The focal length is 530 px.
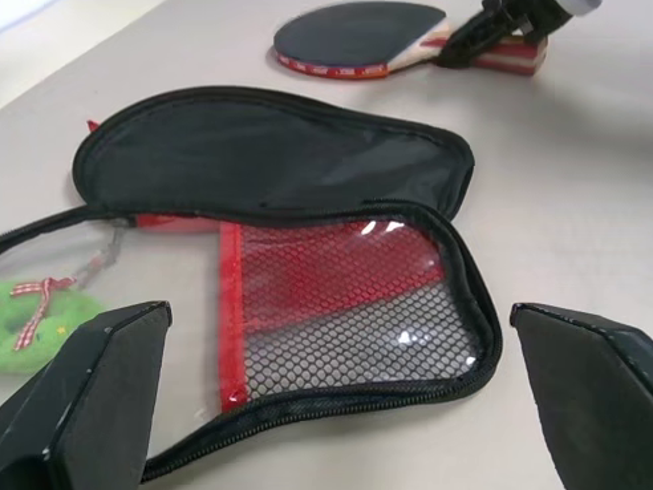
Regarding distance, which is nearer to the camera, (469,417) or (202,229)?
(469,417)

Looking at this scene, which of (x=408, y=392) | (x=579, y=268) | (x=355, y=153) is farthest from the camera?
(x=355, y=153)

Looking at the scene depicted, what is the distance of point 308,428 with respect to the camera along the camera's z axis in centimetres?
20.3

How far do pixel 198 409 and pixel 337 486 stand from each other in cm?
6.6

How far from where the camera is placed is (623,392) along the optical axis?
71 millimetres

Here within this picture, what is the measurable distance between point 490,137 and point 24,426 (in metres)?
0.34

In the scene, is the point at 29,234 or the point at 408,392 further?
the point at 29,234

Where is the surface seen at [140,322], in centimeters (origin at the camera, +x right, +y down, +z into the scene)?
(-3.1, 1.3, 8.5)

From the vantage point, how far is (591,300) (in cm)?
24.1

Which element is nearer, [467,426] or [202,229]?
[467,426]

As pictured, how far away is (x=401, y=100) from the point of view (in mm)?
418

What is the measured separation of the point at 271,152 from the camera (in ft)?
1.20

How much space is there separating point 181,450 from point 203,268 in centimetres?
11.8

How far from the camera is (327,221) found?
0.28 meters

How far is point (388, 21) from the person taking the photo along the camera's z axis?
0.54 metres

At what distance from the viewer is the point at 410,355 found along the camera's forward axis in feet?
0.71

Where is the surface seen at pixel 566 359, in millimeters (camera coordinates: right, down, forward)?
(39, 19, 86)

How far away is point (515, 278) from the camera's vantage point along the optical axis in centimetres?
25.7

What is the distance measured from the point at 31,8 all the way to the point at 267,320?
0.80 meters

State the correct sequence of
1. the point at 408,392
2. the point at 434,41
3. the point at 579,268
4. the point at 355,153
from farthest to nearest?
the point at 434,41 → the point at 355,153 → the point at 579,268 → the point at 408,392

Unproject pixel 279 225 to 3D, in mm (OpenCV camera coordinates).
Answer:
(-25, -10, 278)

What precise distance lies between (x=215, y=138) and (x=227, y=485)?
26.5cm

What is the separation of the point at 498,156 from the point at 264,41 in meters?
0.33
